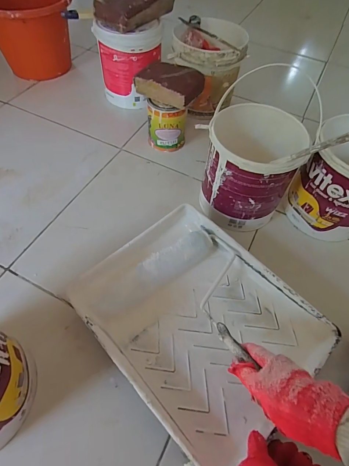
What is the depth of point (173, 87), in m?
0.634
